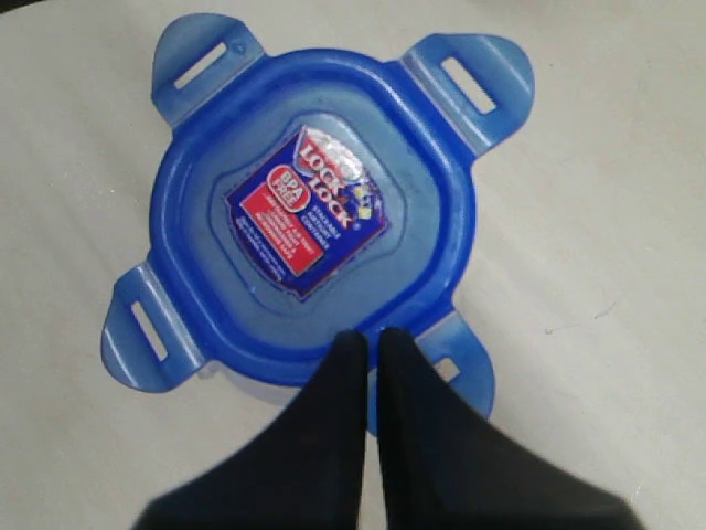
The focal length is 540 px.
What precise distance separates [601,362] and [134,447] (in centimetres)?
27.0

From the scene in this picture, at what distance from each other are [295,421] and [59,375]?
1.082 ft

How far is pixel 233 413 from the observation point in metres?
0.319

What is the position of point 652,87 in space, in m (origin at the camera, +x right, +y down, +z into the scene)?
(0.168, -0.088, 0.307)

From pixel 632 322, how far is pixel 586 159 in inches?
3.62

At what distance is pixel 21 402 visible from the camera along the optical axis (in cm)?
35.2

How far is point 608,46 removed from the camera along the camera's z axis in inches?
12.51

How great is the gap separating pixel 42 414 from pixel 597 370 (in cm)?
33.1

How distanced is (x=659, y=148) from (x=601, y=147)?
0.029 m

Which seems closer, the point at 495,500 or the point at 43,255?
the point at 495,500

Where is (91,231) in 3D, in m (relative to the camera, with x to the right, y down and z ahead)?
(-0.175, -0.009, 0.369)

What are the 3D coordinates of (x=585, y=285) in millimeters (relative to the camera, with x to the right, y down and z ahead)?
(125, 21, 292)

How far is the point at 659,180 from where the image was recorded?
296 millimetres

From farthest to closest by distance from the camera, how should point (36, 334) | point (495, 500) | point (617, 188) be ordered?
1. point (36, 334)
2. point (617, 188)
3. point (495, 500)

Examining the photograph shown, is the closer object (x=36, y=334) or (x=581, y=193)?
(x=581, y=193)

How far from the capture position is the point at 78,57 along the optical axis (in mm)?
404

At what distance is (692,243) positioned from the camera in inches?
11.23

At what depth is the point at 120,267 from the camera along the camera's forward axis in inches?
14.09

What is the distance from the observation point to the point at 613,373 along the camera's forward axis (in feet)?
0.918

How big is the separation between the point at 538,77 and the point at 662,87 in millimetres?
66

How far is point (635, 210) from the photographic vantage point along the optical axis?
295 mm

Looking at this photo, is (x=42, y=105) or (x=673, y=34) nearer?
(x=673, y=34)

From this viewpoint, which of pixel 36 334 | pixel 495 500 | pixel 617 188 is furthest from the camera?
pixel 36 334
